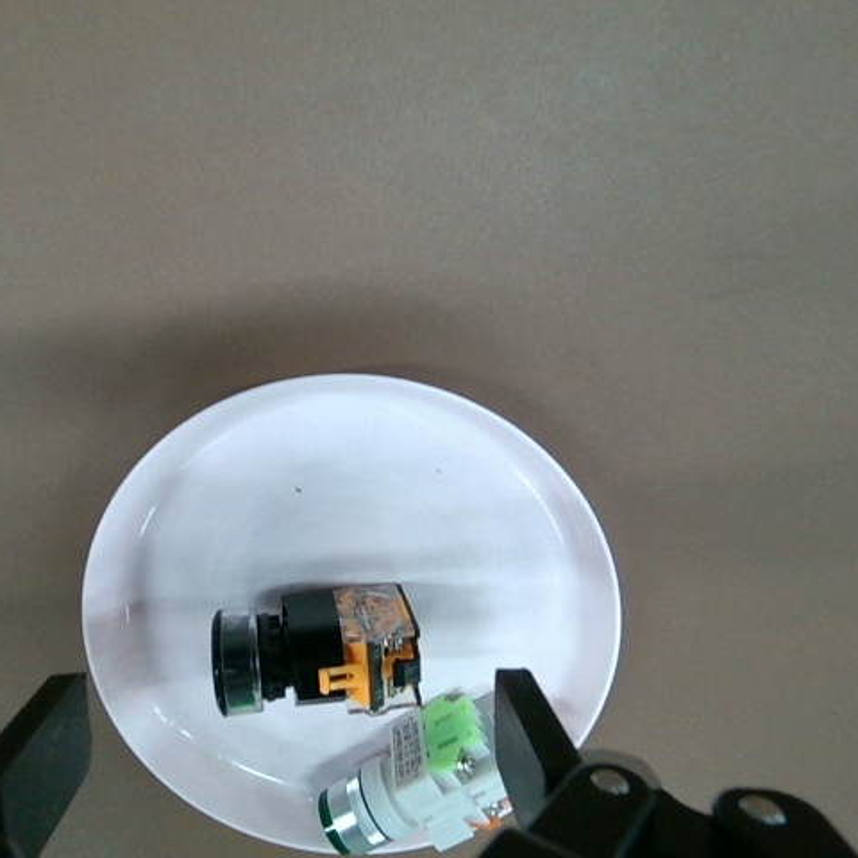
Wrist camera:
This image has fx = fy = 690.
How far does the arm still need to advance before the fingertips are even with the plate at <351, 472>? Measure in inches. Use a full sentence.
The forward distance from the fingertips along the approach axis to the plate at <351, 472> is 3.3 in.
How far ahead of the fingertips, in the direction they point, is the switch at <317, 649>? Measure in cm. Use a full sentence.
In the pointing direction, the distance still to close between the jaws and the switch at <317, 649> is 5.7 cm.
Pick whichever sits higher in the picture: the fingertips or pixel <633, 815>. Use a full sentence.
The fingertips are higher in the picture.
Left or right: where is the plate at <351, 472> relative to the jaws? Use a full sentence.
Horizontally, the plate at <351, 472> is offset from the gripper to the right.
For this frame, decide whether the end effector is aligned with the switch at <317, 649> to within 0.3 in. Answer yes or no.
No.
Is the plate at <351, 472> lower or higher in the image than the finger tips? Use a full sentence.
The plate at <351, 472> is higher in the image.
